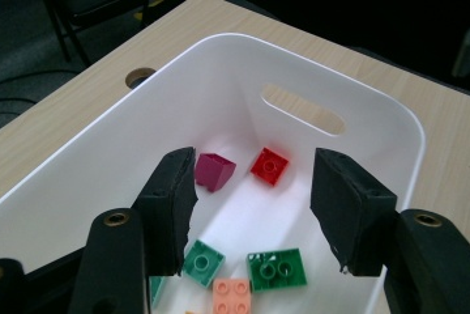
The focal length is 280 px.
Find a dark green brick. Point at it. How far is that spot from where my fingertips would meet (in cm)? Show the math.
Where the fingertips would meet: pixel (255, 175), depth ~ 11.4 cm
Dark green brick: pixel (276, 268), depth ~ 25.0 cm
Forward = object depth - fingertip depth = 25.0 - 11.4 = 13.6 cm
Right of the fingertips ~ 3.0 cm
Down from the fingertips ~ 9.1 cm
Distance = sqrt(forward**2 + right**2 + down**2) = sqrt(13.6**2 + 3.0**2 + 9.1**2) = 16.6 cm
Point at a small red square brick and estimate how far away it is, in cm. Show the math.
Pixel: (269, 165)
Edge pixels: (261, 179), (276, 154)
Span in pixels = sqrt((276 - 261)**2 + (179 - 154)**2) = 29 px
Actual span ~ 3.1 cm
Distance from the camera = focal length * actual span / span in pixels = 280 * 3.1 / 29 = 29.9 cm
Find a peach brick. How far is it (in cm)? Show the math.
Pixel: (231, 296)
Edge pixels: (213, 296), (251, 296)
Span in pixels = 251 - 213 = 38 px
Actual span ~ 3.2 cm
Distance from the camera = focal length * actual span / span in pixels = 280 * 3.2 / 38 = 23.6 cm
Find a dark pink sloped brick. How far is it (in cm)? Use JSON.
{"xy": [214, 172], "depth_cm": 29.9}
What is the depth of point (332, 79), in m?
0.21
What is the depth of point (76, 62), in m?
1.38
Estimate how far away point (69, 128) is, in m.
0.36
